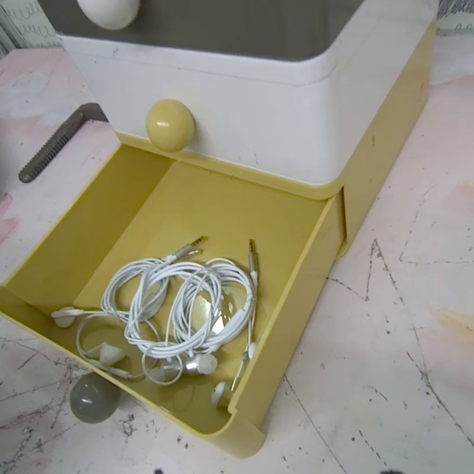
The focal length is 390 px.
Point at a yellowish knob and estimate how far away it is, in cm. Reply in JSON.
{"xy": [168, 117], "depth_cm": 22.6}
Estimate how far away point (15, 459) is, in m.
0.262
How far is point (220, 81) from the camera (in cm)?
20.2
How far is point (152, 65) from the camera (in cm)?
22.0
